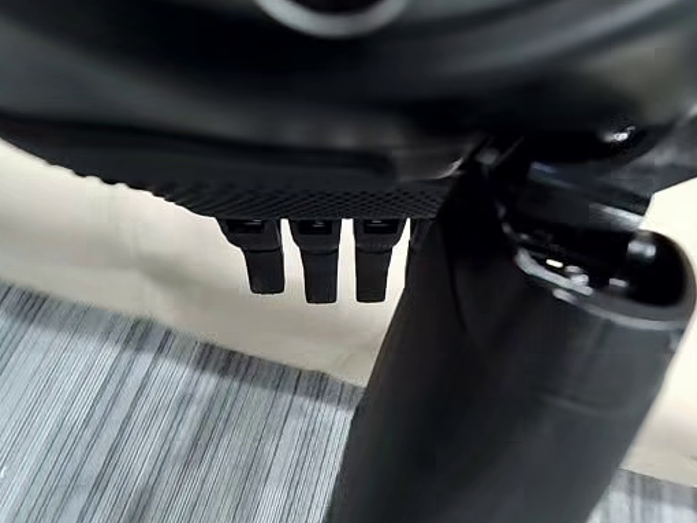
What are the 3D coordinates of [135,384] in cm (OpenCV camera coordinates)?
(-32.4, 18.8, 65.2)

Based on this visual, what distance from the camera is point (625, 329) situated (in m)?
0.053

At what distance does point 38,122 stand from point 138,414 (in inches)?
27.19

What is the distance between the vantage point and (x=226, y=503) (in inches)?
25.14

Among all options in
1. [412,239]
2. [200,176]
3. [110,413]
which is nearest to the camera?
[200,176]

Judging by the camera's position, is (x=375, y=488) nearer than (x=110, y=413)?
Yes

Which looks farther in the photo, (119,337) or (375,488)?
(119,337)

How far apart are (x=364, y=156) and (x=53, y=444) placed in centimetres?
75.2

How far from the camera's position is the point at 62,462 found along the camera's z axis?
0.615 m

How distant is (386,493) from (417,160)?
66 millimetres

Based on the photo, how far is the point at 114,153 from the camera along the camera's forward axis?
6.7 centimetres

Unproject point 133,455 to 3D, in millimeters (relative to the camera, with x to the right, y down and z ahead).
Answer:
(-318, 287, 632)

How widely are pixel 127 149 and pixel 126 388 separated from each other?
2.262ft

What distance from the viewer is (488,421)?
0.066m

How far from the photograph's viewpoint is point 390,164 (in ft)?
0.218

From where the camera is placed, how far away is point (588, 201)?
5.9 cm

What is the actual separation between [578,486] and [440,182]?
0.057m

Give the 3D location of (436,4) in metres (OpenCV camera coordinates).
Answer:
(0.010, -0.029, 0.046)

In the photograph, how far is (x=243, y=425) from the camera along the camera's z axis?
666 millimetres

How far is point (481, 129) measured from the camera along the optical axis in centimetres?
5.9

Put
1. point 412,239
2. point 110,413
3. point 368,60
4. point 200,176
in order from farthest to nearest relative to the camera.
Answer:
1. point 110,413
2. point 412,239
3. point 200,176
4. point 368,60

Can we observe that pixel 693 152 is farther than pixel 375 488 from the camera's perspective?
No

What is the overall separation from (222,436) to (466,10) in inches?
28.05
